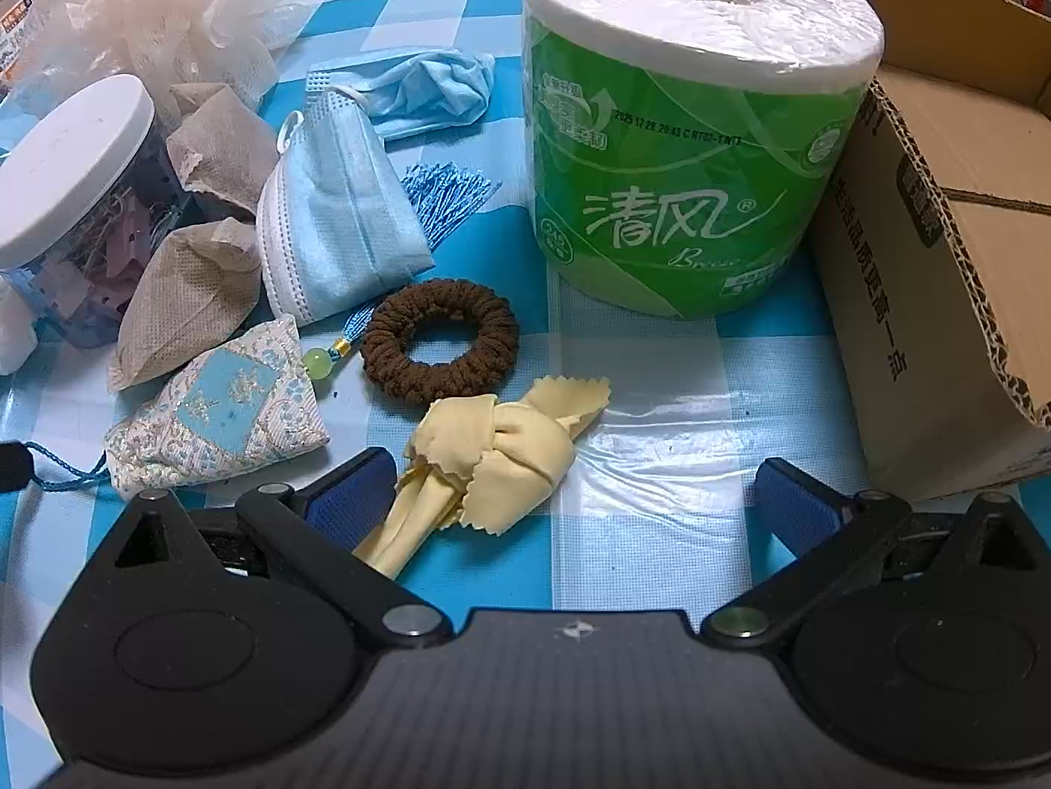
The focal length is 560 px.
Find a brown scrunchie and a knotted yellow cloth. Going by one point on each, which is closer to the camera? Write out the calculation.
Brown scrunchie: pixel (486, 362), depth ≈ 15.4 cm
Knotted yellow cloth: pixel (486, 460), depth ≈ 12.7 cm
Comparison: 12.7 < 15.4
Closer: knotted yellow cloth
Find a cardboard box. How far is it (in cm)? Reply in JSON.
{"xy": [1000, 231], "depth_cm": 19.2}
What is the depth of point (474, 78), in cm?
21.4
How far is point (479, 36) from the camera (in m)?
0.275
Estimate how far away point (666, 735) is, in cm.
4.3
